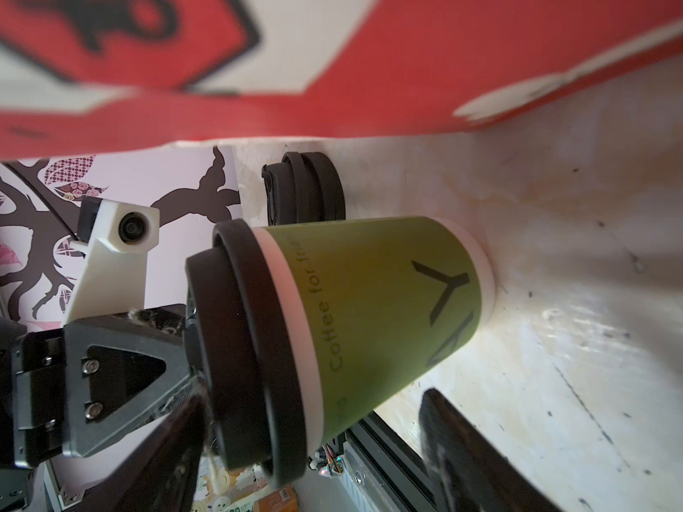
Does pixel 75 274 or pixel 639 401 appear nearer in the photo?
pixel 639 401

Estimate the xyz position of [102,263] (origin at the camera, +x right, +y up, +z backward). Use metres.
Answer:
(-0.159, -0.005, -0.175)

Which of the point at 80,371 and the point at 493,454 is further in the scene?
the point at 80,371

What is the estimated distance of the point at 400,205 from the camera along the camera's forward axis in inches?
6.96

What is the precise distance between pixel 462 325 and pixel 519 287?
3.0 centimetres

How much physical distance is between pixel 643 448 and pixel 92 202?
28.6cm

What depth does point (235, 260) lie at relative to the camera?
83mm

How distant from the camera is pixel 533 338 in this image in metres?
0.128

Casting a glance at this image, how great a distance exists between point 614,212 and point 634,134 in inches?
0.84

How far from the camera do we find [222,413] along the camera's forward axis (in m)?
0.074

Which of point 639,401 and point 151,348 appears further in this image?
point 151,348

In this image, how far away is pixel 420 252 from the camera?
0.115 metres

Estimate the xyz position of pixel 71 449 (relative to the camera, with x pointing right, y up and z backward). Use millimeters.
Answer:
(-139, -93, -137)

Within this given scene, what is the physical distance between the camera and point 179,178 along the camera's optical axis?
564mm

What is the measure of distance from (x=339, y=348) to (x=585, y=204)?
0.093 m

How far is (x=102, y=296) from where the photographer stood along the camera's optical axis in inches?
6.92

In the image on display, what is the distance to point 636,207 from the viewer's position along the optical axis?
0.094m

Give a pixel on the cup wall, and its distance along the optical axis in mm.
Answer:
[374,310], 95 mm
